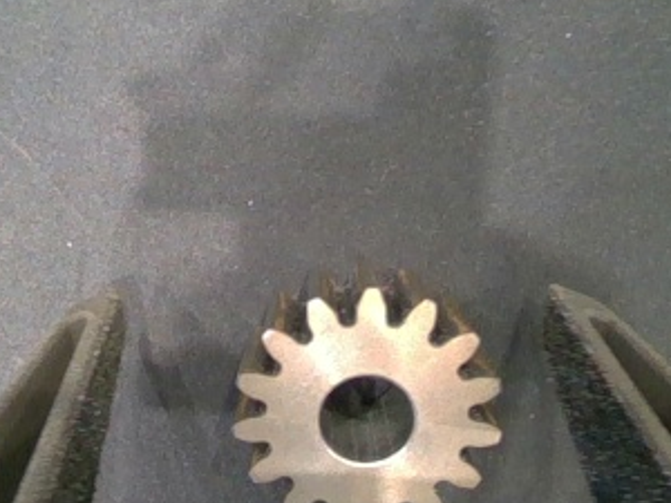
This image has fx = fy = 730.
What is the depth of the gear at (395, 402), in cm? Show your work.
Actual span ≈ 3.8 cm
Edges: (237, 409), (494, 398)
Span in pixels = √((494 − 237)² + (409 − 398)²) = 257 px
Depth = focal length × actual span ÷ span in pixels = 730 × 3.8 ÷ 257 = 10.8 cm
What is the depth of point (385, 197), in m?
0.13
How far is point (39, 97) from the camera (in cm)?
12.5
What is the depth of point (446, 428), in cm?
10.7
